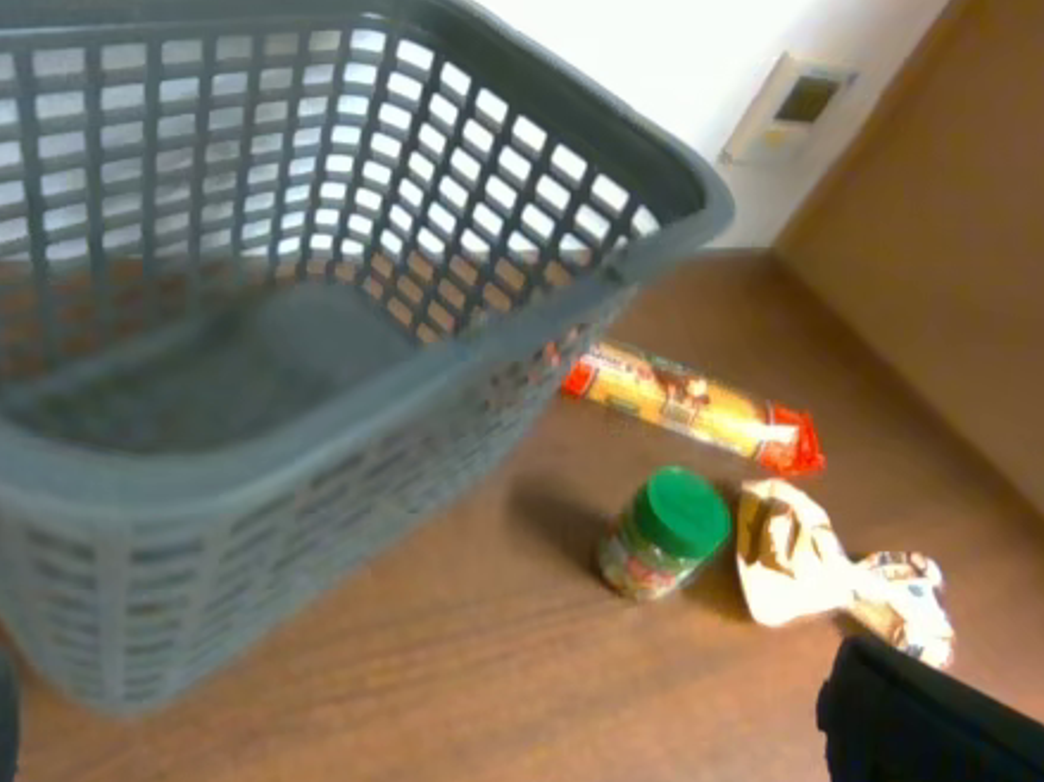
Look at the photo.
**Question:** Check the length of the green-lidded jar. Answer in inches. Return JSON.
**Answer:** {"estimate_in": 4.0}

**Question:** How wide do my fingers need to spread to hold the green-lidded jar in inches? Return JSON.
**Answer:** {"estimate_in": 2.4}

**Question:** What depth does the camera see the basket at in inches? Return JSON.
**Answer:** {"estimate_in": 22.0}

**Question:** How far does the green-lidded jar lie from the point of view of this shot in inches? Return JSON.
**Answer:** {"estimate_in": 20.7}

